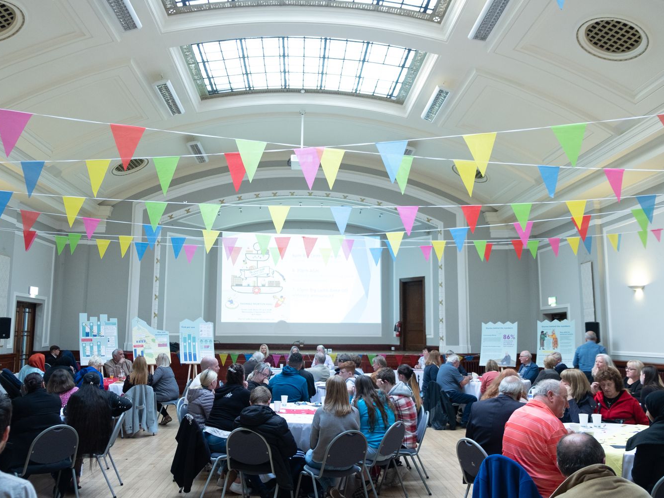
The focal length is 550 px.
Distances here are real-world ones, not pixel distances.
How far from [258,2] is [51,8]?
247cm

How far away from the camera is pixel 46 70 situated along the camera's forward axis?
7.34 m

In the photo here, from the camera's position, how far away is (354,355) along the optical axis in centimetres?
970

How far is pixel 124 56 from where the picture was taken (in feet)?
24.9

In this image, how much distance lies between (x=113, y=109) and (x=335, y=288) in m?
7.56

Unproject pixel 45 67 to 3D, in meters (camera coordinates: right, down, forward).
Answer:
(-3.81, -2.41, 7.27)

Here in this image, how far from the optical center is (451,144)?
1049 centimetres

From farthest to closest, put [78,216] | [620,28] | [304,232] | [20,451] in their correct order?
[304,232], [78,216], [620,28], [20,451]

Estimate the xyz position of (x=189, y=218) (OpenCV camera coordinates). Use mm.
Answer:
(-3477, -744, 13396)

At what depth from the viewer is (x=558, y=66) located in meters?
7.32

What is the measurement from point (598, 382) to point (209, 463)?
12.6ft

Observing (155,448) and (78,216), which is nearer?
(155,448)

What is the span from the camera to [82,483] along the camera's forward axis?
17.1ft

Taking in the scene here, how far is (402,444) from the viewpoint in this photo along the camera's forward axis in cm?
494

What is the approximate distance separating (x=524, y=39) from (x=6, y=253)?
933 cm

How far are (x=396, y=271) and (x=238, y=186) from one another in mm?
9602

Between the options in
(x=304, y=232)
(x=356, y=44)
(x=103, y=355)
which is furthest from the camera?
(x=304, y=232)

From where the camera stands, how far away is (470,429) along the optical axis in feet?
13.0

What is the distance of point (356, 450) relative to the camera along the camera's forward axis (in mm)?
4149

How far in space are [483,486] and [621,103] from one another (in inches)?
259

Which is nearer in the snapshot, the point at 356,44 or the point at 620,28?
the point at 620,28

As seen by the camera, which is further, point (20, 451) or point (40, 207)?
point (40, 207)

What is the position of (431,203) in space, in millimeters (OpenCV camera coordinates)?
(2311, -1063, 12969)
